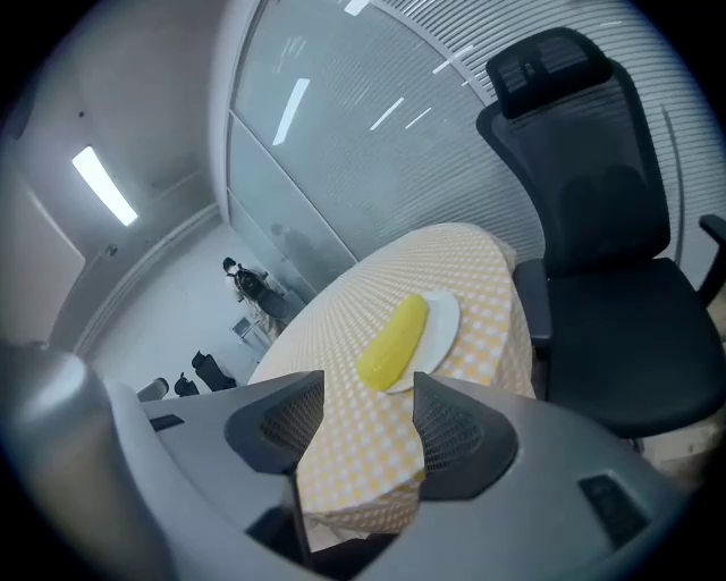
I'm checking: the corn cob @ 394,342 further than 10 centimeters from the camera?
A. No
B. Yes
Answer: B.
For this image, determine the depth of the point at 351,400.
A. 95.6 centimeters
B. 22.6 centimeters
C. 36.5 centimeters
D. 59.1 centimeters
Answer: B.
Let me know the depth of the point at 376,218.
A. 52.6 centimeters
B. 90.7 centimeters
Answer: B.
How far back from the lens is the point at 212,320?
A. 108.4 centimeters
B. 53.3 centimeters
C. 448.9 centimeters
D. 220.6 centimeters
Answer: D.
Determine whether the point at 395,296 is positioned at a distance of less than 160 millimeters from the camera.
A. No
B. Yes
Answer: A.
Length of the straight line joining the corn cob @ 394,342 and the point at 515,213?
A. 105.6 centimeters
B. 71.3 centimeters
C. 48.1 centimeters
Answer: B.
